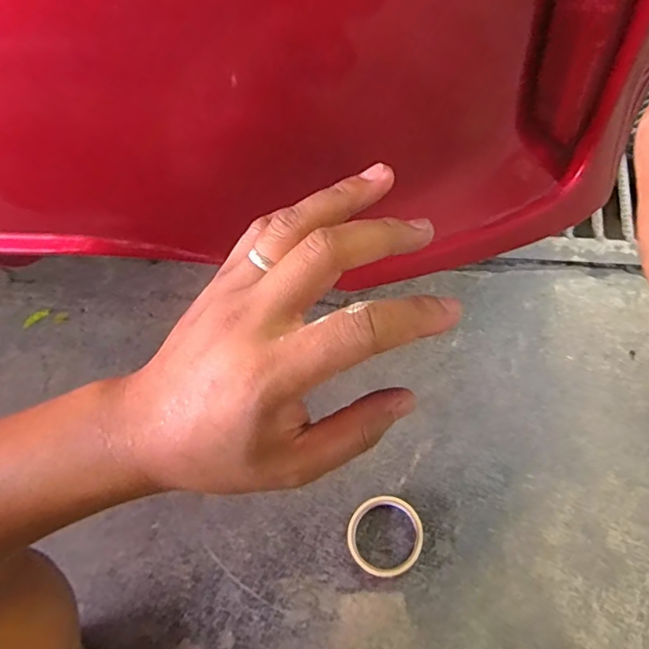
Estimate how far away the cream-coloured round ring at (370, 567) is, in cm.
64.8
